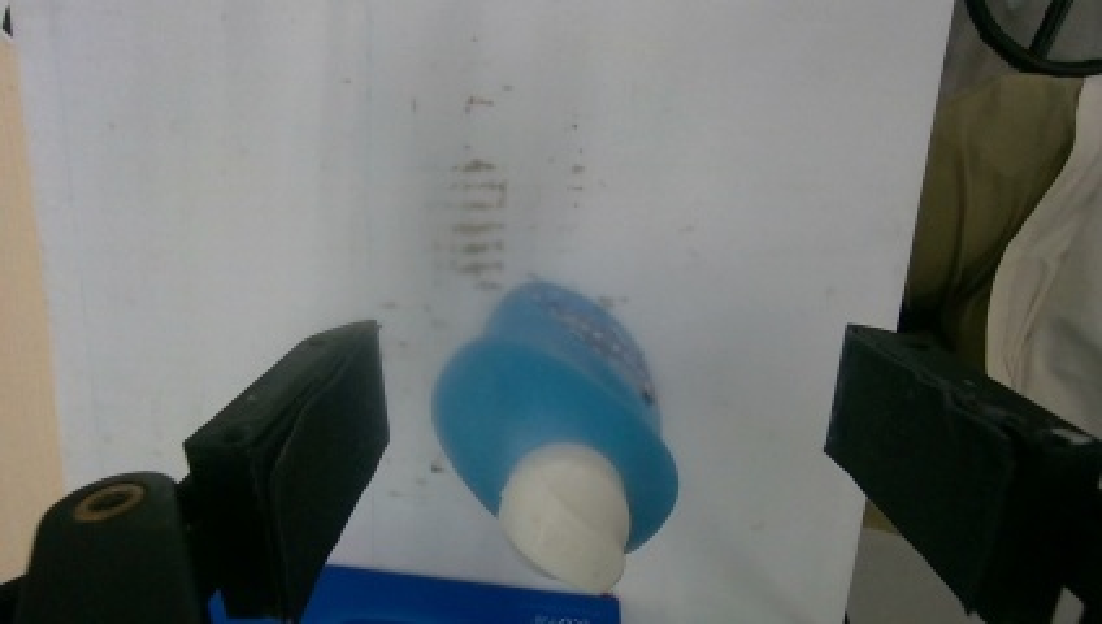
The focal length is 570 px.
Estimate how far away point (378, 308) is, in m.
0.330
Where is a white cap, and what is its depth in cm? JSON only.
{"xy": [565, 513], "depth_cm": 13.5}
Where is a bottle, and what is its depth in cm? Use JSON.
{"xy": [544, 409], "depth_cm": 16.3}
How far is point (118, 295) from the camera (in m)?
0.337
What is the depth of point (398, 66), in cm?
30.5
